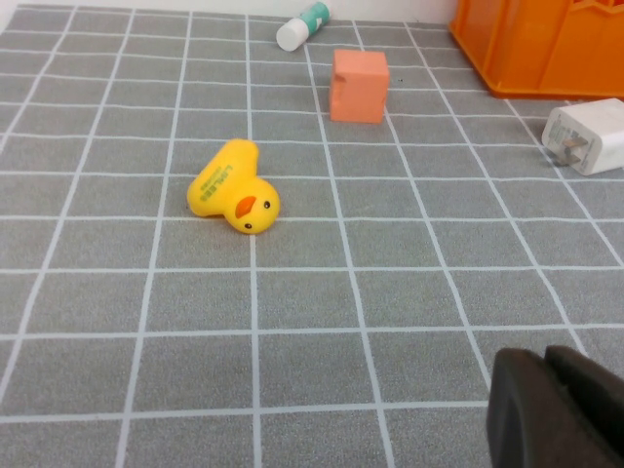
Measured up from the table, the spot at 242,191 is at three centimetres.
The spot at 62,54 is zero centimetres above the table.
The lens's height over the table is twenty centimetres.
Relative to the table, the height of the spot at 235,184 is three centimetres.
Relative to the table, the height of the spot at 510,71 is two centimetres.
